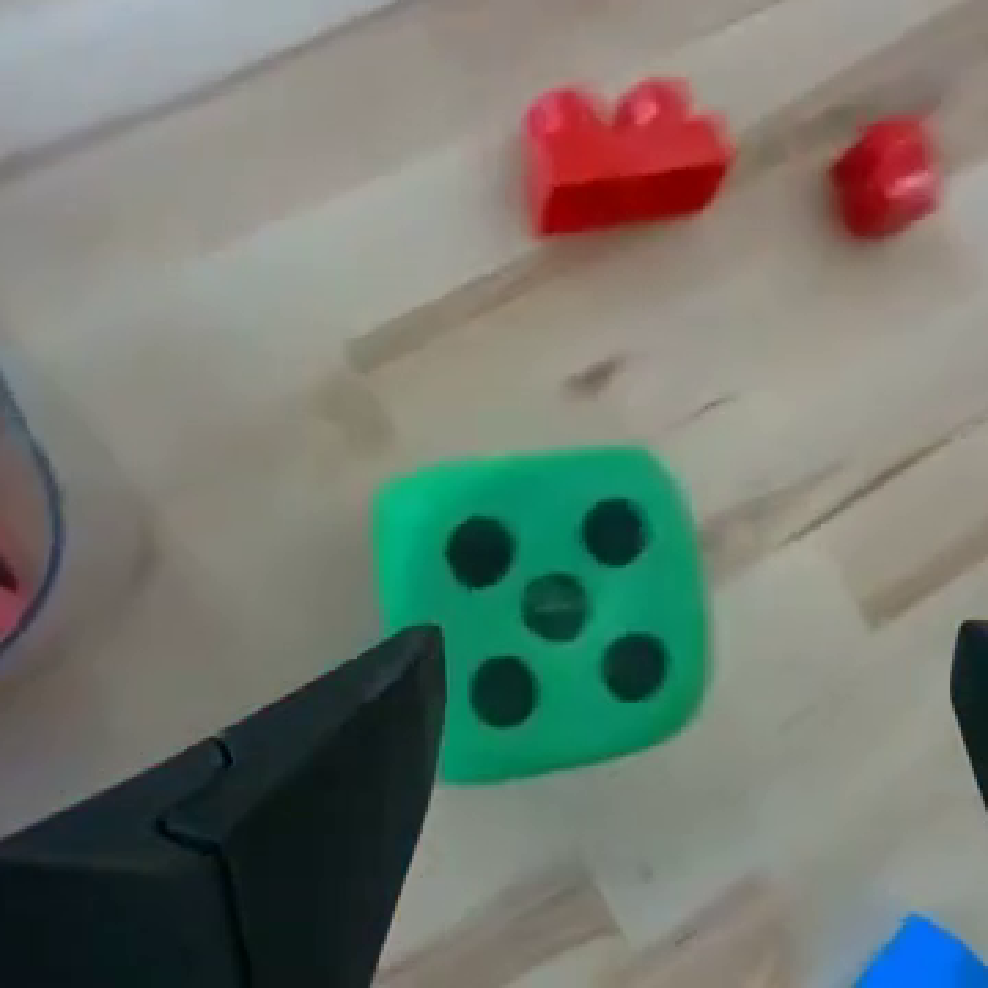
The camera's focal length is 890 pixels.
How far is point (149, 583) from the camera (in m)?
0.265
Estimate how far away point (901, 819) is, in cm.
31.6
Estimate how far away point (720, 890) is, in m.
0.298
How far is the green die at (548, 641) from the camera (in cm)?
21.2
